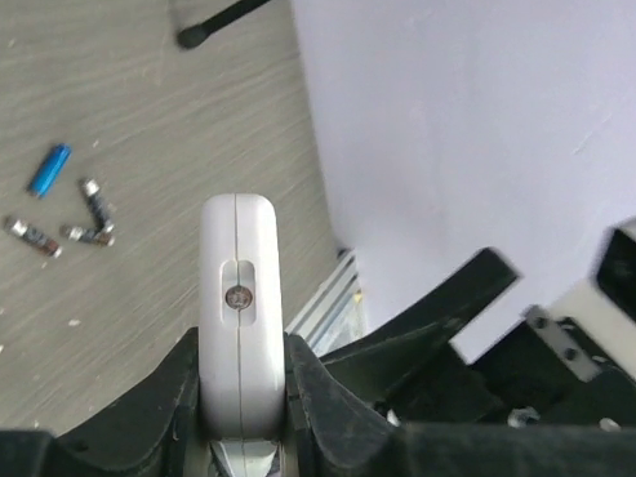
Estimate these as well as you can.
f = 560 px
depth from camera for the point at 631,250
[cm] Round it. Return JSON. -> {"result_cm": 25}
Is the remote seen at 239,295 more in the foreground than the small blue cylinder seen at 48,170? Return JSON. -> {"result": true}
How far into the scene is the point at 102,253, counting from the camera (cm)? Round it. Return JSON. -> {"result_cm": 42}
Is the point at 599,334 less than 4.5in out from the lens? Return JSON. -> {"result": false}
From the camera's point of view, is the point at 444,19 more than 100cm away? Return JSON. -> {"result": false}
